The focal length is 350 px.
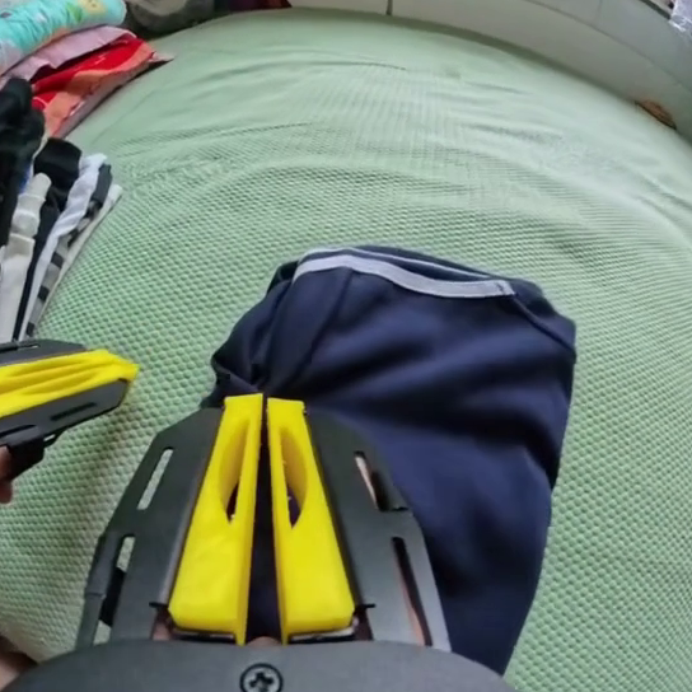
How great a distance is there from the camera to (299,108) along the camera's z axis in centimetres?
48.8

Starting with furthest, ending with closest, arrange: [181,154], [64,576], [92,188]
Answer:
[181,154]
[92,188]
[64,576]

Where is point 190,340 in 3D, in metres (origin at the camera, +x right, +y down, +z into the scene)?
(-0.125, -0.008, 0.271)

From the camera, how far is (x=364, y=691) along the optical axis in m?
0.04

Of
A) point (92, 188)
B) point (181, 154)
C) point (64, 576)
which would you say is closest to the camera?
point (64, 576)

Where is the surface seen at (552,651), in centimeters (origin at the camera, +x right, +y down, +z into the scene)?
(16.3, 20.2, 17.2)

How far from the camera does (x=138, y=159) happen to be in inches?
16.73

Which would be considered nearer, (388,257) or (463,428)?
(463,428)

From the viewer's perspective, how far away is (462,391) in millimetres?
247

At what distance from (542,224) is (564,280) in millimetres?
76

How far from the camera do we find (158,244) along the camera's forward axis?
324 mm

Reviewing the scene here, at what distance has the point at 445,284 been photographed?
0.28 metres

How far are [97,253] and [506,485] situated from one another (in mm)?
433

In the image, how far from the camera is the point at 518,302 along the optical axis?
277mm

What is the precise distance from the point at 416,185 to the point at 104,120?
2.023ft

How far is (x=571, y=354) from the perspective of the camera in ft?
0.87

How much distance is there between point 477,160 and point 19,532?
650 millimetres

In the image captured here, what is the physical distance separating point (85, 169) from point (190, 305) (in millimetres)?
227

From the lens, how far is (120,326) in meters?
0.27

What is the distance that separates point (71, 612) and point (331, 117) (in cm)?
64.4

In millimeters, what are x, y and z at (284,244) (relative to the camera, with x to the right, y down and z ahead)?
(-55, -96, 327)

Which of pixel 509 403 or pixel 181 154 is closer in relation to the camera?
pixel 509 403

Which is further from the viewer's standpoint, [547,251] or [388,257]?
[547,251]
